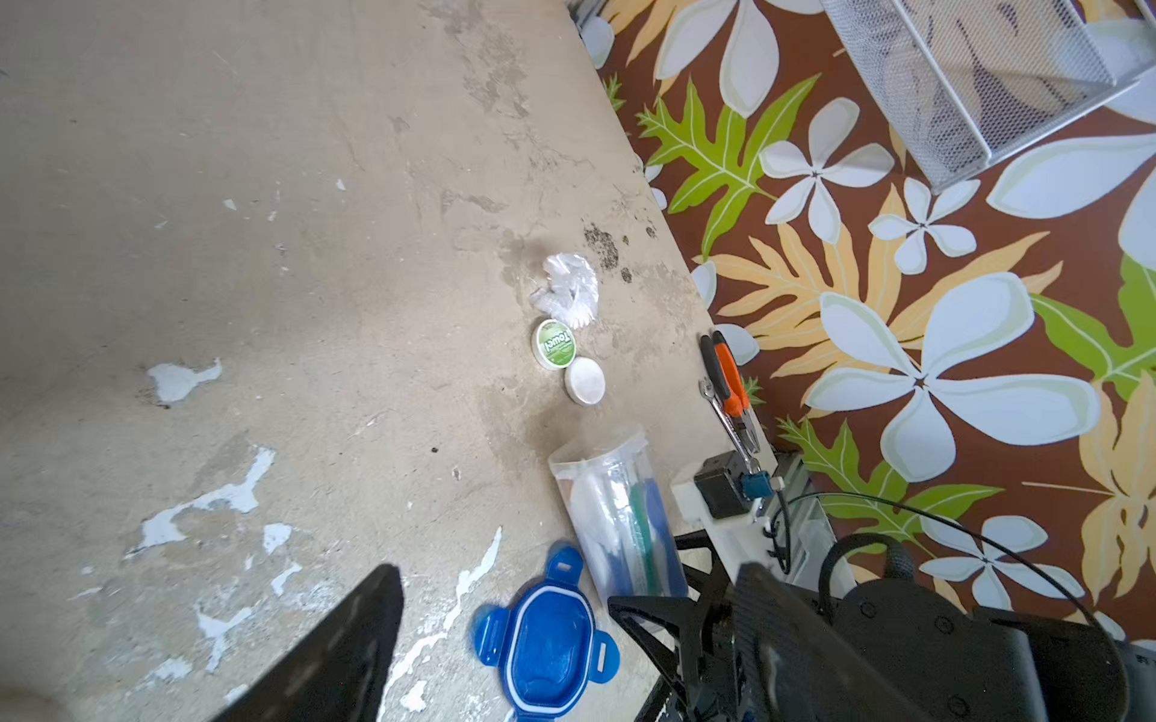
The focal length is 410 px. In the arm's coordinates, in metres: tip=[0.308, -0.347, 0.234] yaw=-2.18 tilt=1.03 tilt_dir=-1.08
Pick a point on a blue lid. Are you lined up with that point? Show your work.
Blue lid: at (539, 640)
Spot straight below the gripper: (363, 558)
Offset right in the image ≈ 0.134 m
Offset up in the image ≈ -0.056 m
Image right, in the arm's axes = (cos(yaw), sin(yaw)) = (cos(-2.18), sin(-2.18)) = (-0.572, -0.820)
Image up, in the arm's axes = (-sin(yaw), cos(yaw)) = (0.820, -0.572)
Move = offset right * image right + offset up * image up = 0.134 * (-0.572, -0.820) + (-0.056) * (0.820, -0.572) = (-0.123, -0.078) m
New position = tip + move = (0.308, -0.347) + (-0.123, -0.078) = (0.185, -0.425) m
Length of the move = sqrt((-0.123)^2 + (-0.078)^2) = 0.146 m
Lined up (within 0.02 m)? 0.146 >= 0.02, so no
